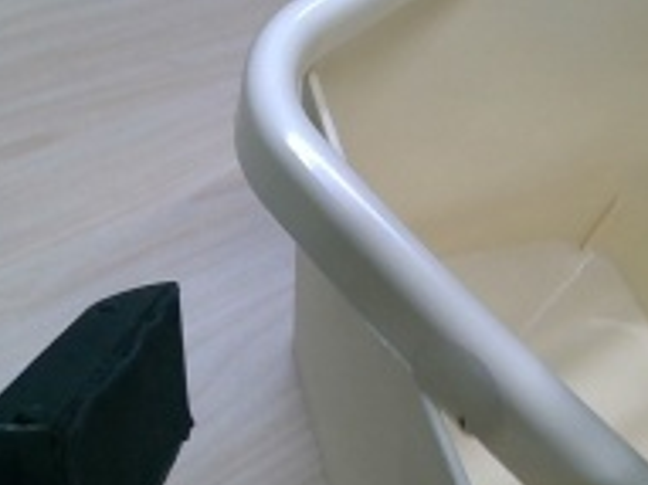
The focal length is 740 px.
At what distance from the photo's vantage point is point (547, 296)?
11.73 inches

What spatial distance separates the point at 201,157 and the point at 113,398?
0.823 feet

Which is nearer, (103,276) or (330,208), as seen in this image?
(330,208)

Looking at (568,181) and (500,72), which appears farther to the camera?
(568,181)

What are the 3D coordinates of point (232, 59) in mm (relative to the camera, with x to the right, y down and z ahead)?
(-42, -85, 354)

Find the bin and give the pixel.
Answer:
(381, 449)

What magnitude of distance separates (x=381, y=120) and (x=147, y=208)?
0.124 meters

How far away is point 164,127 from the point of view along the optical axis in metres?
0.328

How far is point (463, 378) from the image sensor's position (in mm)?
98

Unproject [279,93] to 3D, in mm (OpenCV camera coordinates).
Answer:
(-8, -27, 139)

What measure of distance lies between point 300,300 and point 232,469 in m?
0.063

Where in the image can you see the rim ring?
(449, 374)

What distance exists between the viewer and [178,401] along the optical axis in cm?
9.7

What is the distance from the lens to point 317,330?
0.228m

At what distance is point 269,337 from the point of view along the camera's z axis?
0.278 m

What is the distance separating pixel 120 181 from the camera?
1.019ft

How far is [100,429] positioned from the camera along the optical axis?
7.4 centimetres

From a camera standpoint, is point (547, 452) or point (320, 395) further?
point (320, 395)

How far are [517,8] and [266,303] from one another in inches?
5.60
